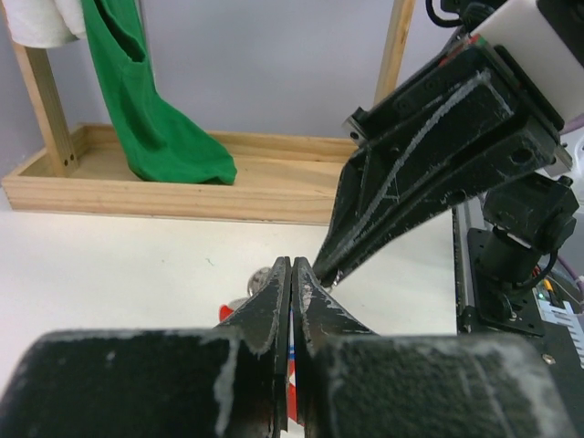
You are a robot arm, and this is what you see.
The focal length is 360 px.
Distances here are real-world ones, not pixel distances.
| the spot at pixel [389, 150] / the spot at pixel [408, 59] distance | 55.3cm. |
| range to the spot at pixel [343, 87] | 70.7cm. |
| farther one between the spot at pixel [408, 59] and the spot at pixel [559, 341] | The spot at pixel [408, 59]. |
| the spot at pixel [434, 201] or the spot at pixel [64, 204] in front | The spot at pixel [434, 201]. |
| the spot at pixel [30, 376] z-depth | 3.1cm. |
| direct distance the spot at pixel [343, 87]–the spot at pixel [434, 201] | 59.4cm. |
